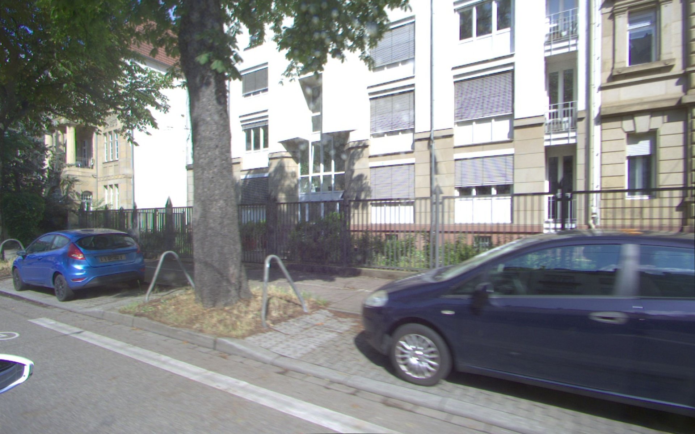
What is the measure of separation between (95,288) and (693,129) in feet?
55.3

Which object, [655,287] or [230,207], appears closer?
[655,287]

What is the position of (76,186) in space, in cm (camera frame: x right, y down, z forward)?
(-2117, -277, 2768)

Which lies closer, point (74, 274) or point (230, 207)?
point (230, 207)

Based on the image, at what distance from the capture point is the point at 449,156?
45.9 feet

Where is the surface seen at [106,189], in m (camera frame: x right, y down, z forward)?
(-19.43, -2.64, 28.55)

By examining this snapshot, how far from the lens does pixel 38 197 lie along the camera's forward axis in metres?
21.9

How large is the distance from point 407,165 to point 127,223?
40.8 feet

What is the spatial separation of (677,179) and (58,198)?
3801cm

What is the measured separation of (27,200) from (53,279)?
18961 mm

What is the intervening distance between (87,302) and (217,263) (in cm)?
386

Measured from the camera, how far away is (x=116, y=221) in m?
16.1

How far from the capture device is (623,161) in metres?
11.2

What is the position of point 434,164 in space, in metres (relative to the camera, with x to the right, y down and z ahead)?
(3.50, -2.31, 14.29)

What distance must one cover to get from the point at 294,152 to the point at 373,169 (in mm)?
5014

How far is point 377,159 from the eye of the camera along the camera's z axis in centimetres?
1563

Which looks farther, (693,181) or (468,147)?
(468,147)

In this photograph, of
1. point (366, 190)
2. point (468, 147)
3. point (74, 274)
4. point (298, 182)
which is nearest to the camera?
point (74, 274)

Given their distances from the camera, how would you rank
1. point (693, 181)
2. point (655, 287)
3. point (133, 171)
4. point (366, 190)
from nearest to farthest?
point (655, 287) → point (693, 181) → point (366, 190) → point (133, 171)

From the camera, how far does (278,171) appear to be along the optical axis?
61.2ft

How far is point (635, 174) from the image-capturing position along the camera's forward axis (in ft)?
40.4

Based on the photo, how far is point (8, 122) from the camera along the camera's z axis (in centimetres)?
1270

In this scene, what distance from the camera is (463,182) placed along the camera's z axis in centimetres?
1374
